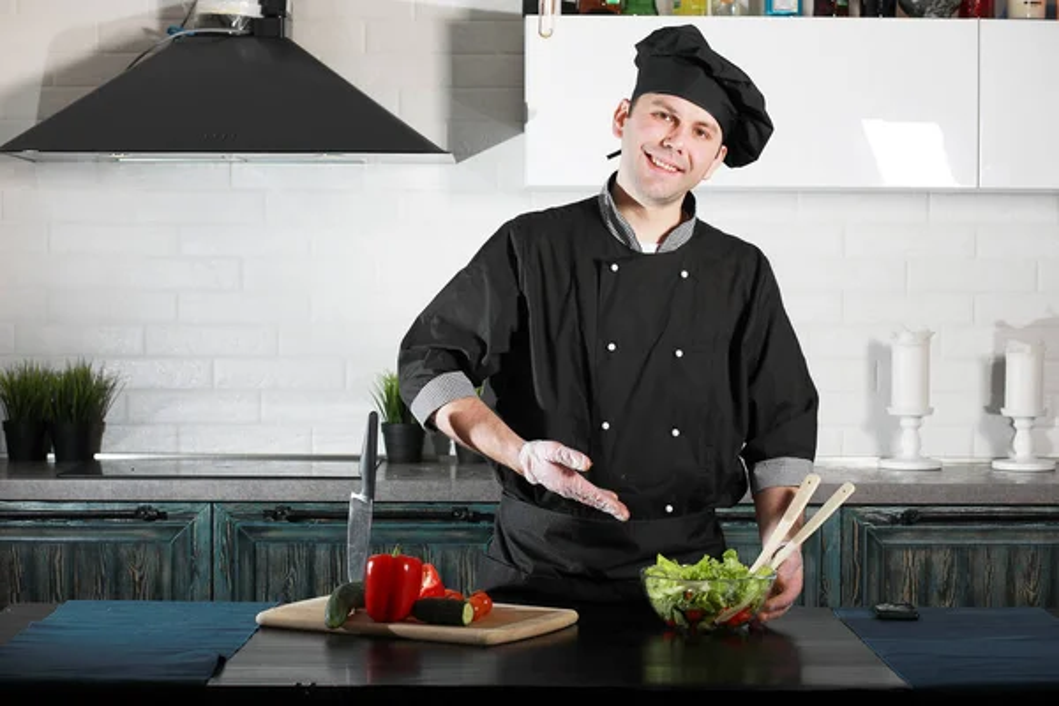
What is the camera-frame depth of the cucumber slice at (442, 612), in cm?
253.5
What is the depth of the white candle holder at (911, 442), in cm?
494.5
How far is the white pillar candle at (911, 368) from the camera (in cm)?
489.5
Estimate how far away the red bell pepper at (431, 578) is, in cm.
262.9
